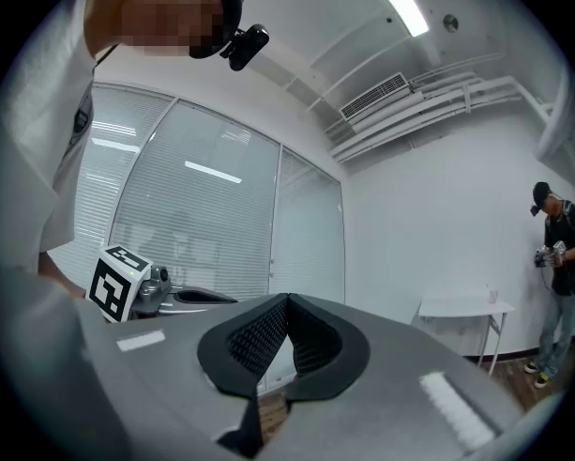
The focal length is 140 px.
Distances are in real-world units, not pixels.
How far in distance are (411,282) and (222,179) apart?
2015 mm

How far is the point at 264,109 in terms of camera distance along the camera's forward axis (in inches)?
48.32

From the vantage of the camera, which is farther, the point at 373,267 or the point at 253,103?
the point at 373,267

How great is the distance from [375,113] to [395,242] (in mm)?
1525

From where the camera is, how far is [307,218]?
1.324 meters

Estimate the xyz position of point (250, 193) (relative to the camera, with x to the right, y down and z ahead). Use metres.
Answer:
(-0.273, -0.272, 1.013)

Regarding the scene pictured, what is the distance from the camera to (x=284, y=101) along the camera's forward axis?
1447 millimetres

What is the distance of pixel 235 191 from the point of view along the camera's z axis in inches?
37.28

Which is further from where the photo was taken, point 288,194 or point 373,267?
point 373,267

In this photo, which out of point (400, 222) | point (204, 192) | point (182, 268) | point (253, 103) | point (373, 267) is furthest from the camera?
point (373, 267)

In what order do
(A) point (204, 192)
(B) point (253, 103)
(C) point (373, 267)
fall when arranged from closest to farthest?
(A) point (204, 192) → (B) point (253, 103) → (C) point (373, 267)

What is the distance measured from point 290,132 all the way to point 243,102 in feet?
1.963

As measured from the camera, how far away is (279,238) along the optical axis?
110.8 centimetres

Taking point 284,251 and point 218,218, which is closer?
point 218,218

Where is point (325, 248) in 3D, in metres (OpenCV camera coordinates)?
(0.389, 0.186, 1.423)

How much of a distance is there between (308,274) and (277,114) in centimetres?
175.7

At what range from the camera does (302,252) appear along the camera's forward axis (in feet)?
4.035

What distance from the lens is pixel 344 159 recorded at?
5.976ft

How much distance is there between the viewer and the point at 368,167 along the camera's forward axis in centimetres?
178.9

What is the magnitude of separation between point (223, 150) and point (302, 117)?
1.337 m

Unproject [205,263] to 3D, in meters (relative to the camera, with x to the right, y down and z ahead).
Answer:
(-0.488, 0.197, 0.768)

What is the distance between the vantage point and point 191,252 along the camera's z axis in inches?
28.79

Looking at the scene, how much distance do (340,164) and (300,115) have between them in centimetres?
92.2
